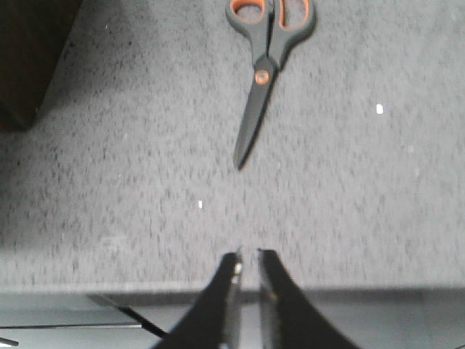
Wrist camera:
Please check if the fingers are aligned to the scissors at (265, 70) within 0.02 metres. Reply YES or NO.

NO

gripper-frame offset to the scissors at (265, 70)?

right by 0.015 metres, up by 0.045 metres, forward by 0.207 metres

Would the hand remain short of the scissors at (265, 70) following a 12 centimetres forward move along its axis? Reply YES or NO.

YES

